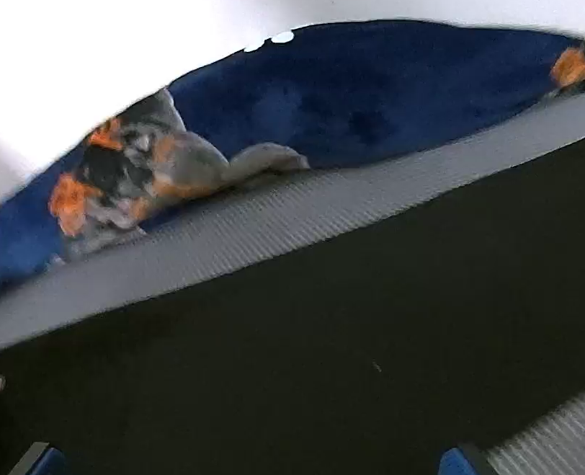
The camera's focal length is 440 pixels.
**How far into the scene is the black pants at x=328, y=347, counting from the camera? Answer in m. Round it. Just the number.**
0.28

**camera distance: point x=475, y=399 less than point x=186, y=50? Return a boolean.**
true

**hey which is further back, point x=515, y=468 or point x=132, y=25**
point x=132, y=25

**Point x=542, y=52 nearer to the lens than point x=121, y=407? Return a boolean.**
false

